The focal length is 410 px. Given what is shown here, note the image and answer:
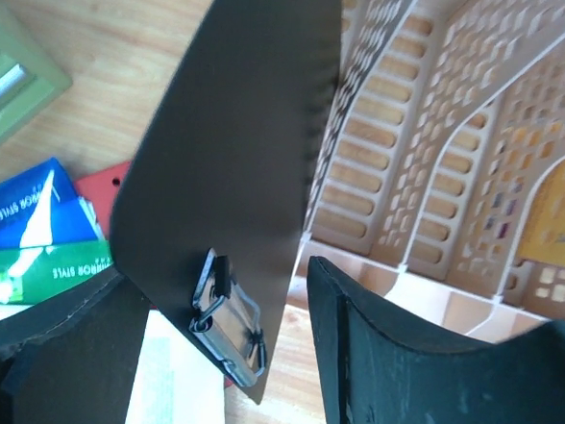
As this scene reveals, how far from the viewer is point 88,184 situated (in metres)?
0.37

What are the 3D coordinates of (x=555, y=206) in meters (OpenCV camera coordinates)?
(0.221, -0.005, 0.354)

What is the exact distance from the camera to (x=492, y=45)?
31.5 centimetres

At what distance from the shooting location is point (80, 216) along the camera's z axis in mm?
367

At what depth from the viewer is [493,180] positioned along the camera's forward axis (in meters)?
0.40

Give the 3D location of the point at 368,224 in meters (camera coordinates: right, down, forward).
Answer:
(0.084, 0.012, 0.418)

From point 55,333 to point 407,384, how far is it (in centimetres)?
6.1

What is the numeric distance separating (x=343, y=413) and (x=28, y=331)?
0.07 m

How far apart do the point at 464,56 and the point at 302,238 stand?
0.21m

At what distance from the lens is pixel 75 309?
3.40 inches

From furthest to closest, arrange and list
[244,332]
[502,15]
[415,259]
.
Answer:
[415,259], [502,15], [244,332]

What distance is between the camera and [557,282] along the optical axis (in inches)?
15.65

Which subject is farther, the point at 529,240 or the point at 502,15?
the point at 529,240

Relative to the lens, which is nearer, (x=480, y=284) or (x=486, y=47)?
(x=486, y=47)

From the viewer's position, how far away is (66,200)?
1.193 ft

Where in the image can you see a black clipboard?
[245, 127]

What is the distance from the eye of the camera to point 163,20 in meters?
0.40

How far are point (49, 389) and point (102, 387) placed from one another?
0.03m
